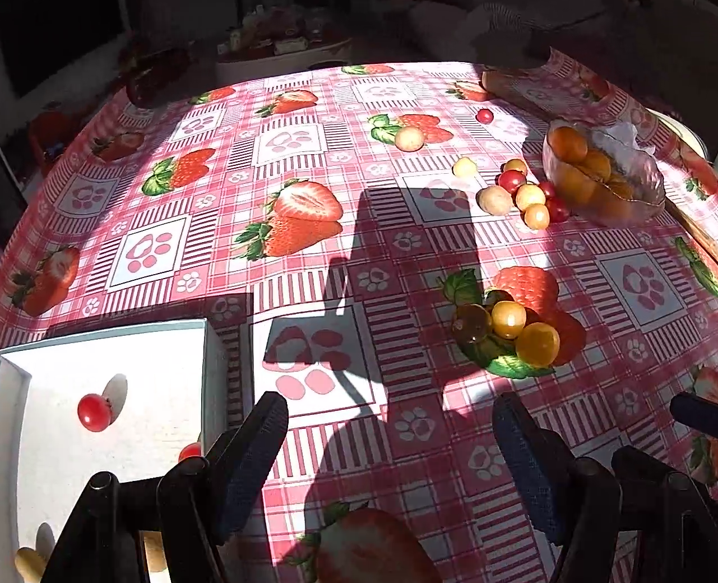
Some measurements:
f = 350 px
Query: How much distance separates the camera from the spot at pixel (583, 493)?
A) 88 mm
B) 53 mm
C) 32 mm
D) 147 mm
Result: B)
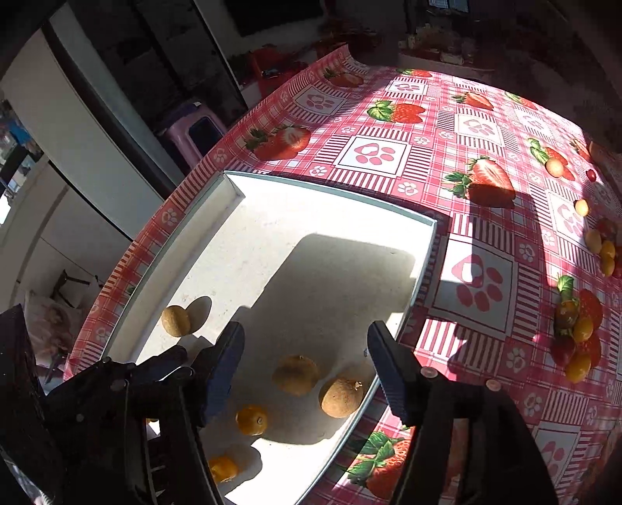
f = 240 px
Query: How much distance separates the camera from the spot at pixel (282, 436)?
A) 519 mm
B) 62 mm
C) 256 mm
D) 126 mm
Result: D)
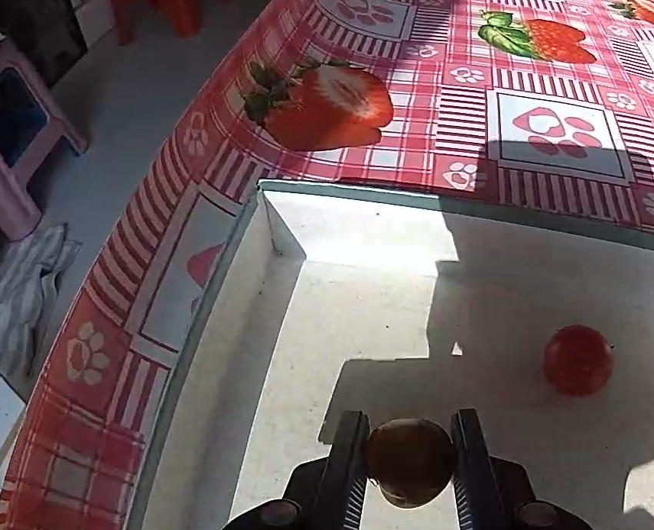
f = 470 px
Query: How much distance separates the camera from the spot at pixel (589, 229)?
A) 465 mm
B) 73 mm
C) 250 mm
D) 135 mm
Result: D)
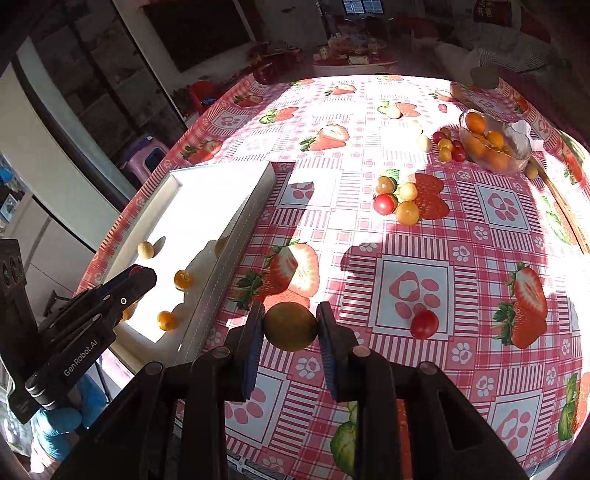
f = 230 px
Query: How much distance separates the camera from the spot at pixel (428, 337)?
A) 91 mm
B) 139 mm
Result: B)
